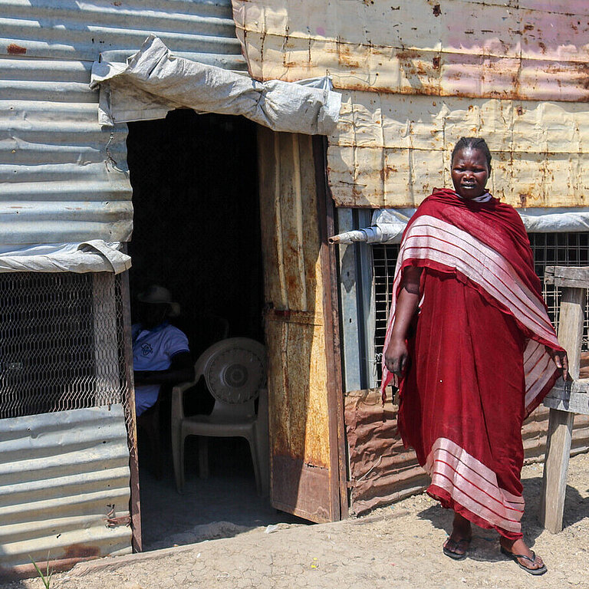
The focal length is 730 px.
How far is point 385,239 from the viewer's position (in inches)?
173

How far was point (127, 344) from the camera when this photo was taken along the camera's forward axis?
388 cm

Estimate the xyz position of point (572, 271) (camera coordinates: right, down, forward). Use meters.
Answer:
(1.50, -0.12, 3.94)

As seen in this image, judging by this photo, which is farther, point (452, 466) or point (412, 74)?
point (412, 74)

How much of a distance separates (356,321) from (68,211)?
1.79m

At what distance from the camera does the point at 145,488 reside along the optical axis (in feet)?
17.1

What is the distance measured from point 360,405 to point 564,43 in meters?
2.86

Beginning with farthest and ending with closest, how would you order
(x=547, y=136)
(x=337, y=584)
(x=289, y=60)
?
(x=547, y=136) > (x=289, y=60) > (x=337, y=584)

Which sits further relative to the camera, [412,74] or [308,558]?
[412,74]

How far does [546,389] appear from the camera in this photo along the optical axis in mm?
3975

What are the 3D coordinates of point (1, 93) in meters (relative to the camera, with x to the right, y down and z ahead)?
(-1.43, -0.98, 3.56)

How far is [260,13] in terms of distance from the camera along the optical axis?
407cm

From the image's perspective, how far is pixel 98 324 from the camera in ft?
12.6

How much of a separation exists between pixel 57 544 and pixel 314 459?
61.7 inches

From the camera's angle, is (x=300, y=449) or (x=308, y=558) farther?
(x=300, y=449)

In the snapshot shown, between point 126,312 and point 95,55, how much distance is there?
52.6 inches

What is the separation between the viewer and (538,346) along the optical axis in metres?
3.95

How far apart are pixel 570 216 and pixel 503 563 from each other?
2436mm

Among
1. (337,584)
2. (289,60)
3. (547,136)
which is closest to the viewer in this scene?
(337,584)

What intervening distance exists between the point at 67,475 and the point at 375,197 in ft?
7.75

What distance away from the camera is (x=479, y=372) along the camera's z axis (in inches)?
142

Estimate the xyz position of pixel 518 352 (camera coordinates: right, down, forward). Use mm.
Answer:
(1143, 296, 3721)

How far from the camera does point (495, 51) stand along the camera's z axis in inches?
188
